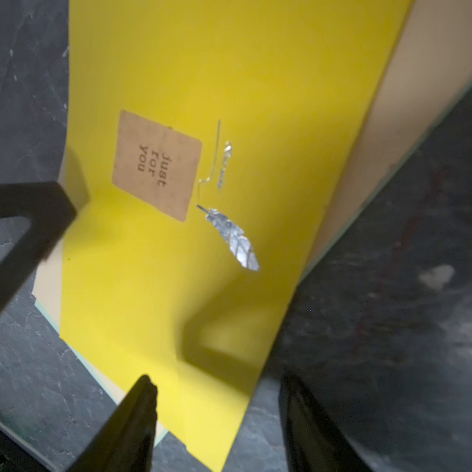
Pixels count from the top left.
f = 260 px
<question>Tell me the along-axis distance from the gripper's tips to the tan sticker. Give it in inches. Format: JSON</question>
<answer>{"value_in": 1.3}</answer>
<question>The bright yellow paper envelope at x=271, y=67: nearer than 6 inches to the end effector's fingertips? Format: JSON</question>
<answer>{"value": true}</answer>
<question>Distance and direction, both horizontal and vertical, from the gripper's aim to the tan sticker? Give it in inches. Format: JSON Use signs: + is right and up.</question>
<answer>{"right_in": -1.0, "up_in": 2.8}</answer>
